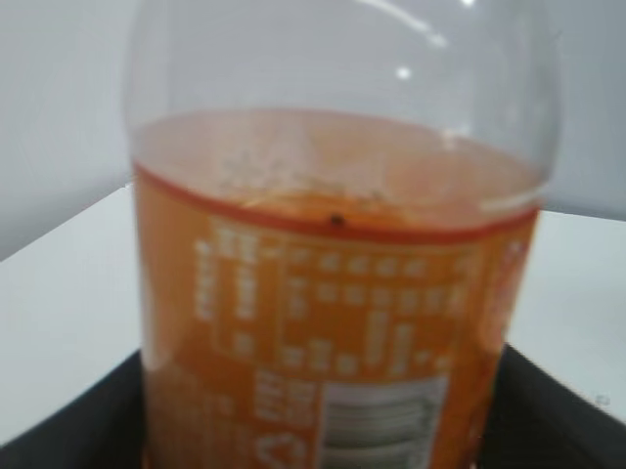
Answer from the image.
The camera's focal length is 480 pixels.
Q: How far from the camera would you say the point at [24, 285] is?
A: around 34.8 cm
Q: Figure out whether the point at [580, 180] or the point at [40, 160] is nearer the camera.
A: the point at [40, 160]
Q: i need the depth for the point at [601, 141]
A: around 55.7 cm
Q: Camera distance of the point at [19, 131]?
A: around 42.0 cm
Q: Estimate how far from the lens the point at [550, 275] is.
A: around 43.9 cm
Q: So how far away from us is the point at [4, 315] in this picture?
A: around 31.8 cm
